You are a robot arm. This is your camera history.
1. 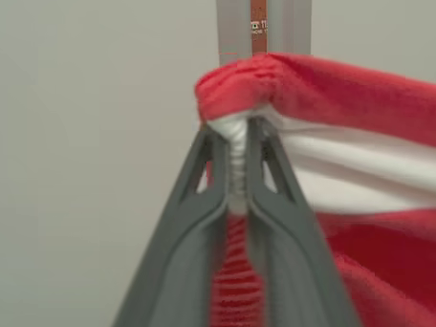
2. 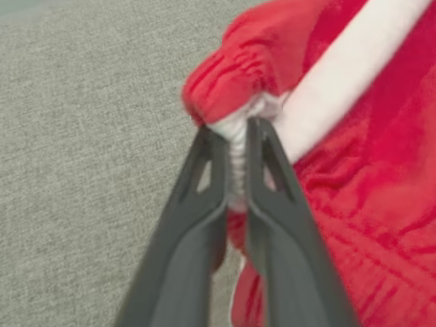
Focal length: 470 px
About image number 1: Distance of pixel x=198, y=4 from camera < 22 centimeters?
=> No.
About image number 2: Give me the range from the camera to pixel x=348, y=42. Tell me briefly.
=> 12.3 centimeters.
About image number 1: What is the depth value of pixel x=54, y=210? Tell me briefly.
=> 41.0 centimeters.
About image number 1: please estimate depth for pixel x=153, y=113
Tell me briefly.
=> Pixel x=153, y=113 sits about 39.6 centimeters away.
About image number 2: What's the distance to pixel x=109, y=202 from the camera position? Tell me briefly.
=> Roughly 16.8 centimeters from the viewpoint.
